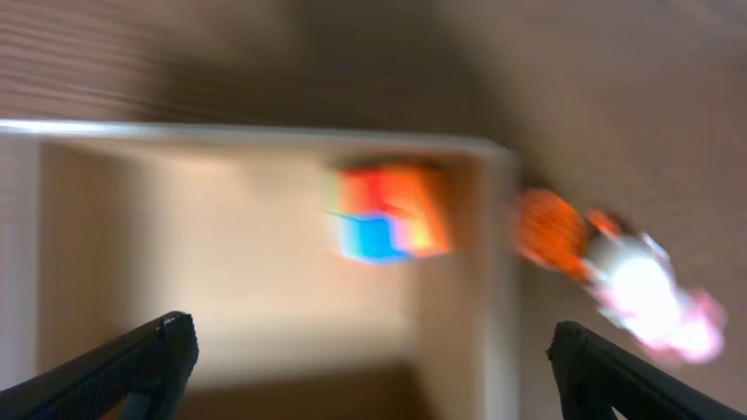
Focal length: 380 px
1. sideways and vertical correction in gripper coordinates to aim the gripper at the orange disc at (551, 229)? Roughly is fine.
The gripper should go 13 centimeters to the right and 6 centimeters down.
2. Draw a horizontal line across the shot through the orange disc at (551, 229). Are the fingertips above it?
No.
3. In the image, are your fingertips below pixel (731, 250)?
Yes.
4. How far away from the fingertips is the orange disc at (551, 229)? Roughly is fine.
It measures 23 centimeters.
